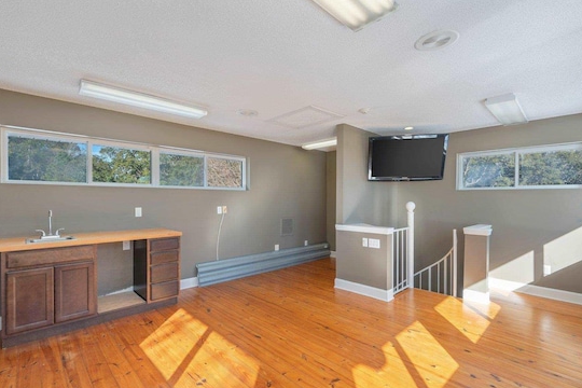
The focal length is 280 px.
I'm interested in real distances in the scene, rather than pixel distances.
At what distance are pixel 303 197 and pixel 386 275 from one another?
9.60 ft

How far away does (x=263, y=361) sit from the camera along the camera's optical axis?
232cm

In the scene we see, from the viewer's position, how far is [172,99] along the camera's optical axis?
3378 mm

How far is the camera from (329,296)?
154 inches

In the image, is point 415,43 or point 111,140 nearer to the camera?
point 415,43

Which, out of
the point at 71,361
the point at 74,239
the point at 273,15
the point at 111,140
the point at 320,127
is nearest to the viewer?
the point at 273,15

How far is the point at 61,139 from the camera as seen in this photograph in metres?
3.47

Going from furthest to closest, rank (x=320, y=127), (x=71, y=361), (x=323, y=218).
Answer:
(x=323, y=218) > (x=320, y=127) > (x=71, y=361)

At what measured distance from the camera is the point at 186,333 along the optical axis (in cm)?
285

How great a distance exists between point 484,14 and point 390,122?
246cm

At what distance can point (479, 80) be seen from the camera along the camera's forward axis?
2734 mm

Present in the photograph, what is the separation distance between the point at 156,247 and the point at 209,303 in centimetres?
101

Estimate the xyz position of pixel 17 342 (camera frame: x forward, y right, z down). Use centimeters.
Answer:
(261, -258, 141)

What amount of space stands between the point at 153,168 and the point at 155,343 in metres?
2.46

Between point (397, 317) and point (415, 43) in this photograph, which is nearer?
point (415, 43)

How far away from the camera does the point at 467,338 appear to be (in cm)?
267

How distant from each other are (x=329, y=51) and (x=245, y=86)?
1.07 m

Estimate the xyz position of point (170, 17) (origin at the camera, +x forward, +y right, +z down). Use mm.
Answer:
(1896, -782, -1144)

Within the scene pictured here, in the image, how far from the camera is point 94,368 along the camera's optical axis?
2.26 meters

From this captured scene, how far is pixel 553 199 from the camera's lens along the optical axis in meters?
3.89

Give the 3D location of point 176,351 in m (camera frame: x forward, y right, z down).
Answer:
(2.49, -1.04, 1.44)

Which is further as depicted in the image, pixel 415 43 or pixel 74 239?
pixel 74 239

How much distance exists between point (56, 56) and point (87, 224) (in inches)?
79.3
